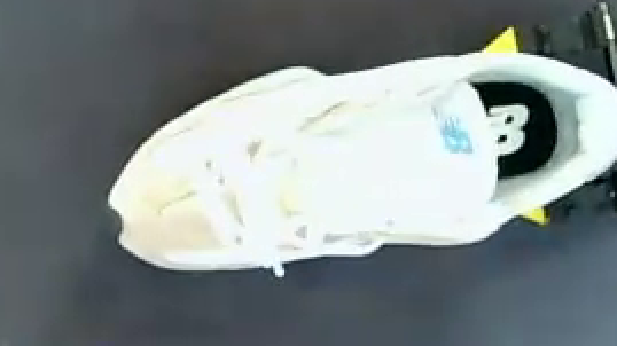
Could you tell me the width of the tongue at (407, 166), in cm? Roughly is fine.
=> Something like 6 cm.
how far the insole at (519, 113) from the tongue at (407, 166)
Answer in cm. Roughly is fine.
=> About 10 cm apart.
The tongue at (407, 166) — how long is it, in cm? Roughly is fine.
=> Somewhere around 10 cm.
Please report the distance between the lens and the tongue at (407, 166). Answer in cm. Roughly is fine.
=> I'd estimate 22 cm.
